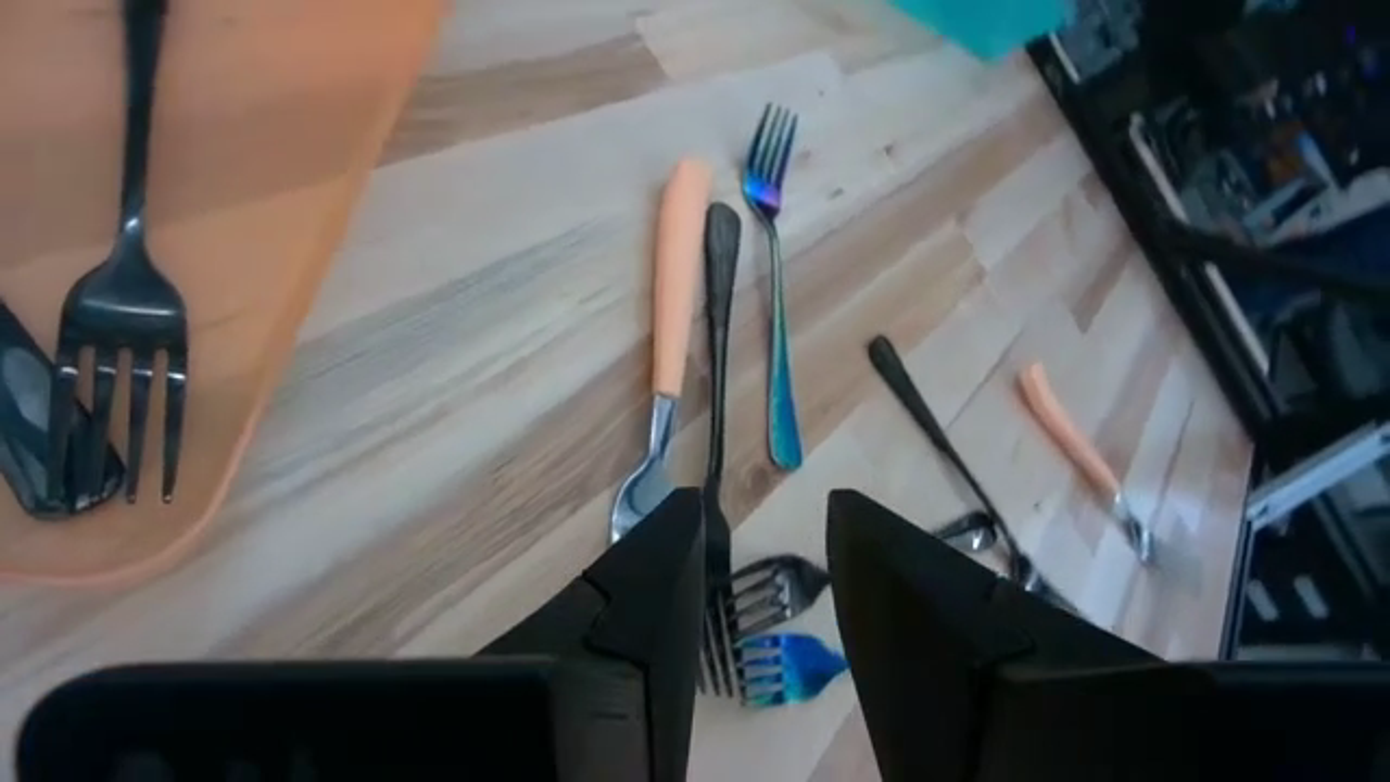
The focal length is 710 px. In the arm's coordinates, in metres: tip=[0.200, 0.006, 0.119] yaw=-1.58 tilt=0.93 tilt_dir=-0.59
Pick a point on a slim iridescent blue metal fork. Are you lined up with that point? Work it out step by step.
Slim iridescent blue metal fork: at (769, 153)
Where the gripper would land if it went straight down: (476, 595)
Error right in the picture: about 0.119 m
Error up in the picture: about 0.220 m
Picture right, in the arm's axes = (cos(yaw), sin(yaw)) = (cos(-1.58), sin(-1.58)) = (-0.009, -1.000)
Picture up, in the arm's axes = (-sin(yaw), cos(yaw)) = (1.000, -0.009)
Move = error right * picture right + error up * picture up = 0.119 * (-0.009, -1.000) + 0.220 * (1.000, -0.009) = (0.219, -0.121) m
New position = tip + move = (0.200, 0.006) + (0.219, -0.121) = (0.419, -0.115) m
Distance to move = sqrt(0.219^2 + (-0.121)^2) = 0.250 m
Lined up (within 0.02 m)? 0.250 >= 0.02, so no
